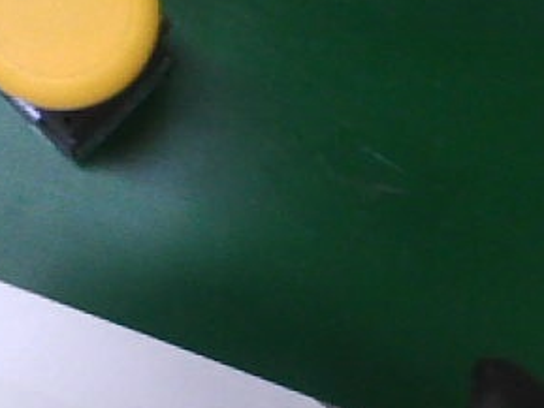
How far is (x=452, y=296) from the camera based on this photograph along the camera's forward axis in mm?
255

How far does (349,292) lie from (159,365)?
0.297ft

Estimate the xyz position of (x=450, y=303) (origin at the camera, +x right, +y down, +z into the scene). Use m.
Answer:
(0.048, 0.027, 0.255)

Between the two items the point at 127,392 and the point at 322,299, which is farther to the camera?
the point at 127,392

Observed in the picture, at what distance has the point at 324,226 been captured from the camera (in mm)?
252

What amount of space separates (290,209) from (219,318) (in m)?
0.04

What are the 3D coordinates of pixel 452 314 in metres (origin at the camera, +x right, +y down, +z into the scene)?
(0.049, 0.030, 0.255)

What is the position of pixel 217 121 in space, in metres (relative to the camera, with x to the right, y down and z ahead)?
(-0.015, -0.022, 0.250)

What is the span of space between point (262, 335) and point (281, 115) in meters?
0.06

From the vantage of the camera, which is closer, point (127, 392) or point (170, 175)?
point (170, 175)

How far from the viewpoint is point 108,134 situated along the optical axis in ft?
0.78

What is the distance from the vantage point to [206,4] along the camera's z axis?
0.25 m

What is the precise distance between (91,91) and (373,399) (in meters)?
0.13

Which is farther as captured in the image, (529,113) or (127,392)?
(127,392)

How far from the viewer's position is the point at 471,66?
0.851ft

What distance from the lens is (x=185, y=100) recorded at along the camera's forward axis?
0.25 metres

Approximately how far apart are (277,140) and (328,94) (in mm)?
19

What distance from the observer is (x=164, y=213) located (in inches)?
9.70

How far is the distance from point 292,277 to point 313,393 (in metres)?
0.03

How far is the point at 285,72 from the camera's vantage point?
0.25 m

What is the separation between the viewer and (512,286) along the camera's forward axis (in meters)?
0.26
